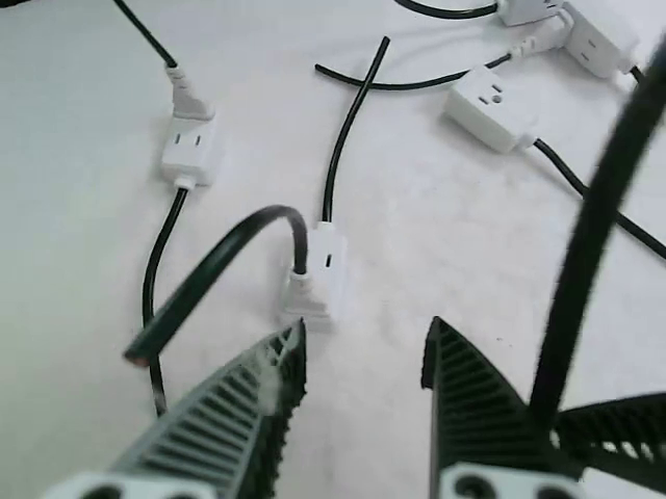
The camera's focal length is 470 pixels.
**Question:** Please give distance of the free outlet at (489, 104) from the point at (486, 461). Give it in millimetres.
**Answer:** 234 millimetres

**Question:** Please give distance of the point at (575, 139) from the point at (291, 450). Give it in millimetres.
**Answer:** 238 millimetres

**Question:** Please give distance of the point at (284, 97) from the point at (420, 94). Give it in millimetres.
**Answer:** 88 millimetres

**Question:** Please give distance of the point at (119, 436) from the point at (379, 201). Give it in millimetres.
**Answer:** 181 millimetres

